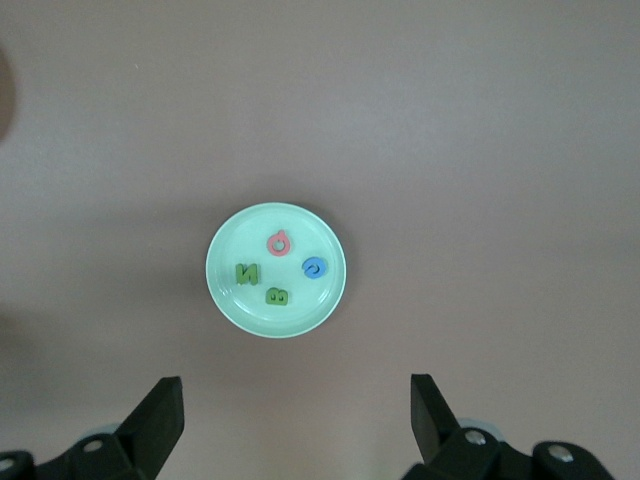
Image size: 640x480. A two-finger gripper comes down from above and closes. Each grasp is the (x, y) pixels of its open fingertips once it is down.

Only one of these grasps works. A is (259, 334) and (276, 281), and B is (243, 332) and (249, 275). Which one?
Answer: A

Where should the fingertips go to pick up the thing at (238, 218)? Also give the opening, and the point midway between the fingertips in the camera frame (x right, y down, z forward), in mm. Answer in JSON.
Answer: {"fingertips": [[294, 266], [351, 266]], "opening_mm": 84, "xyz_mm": [1, 37, 568]}

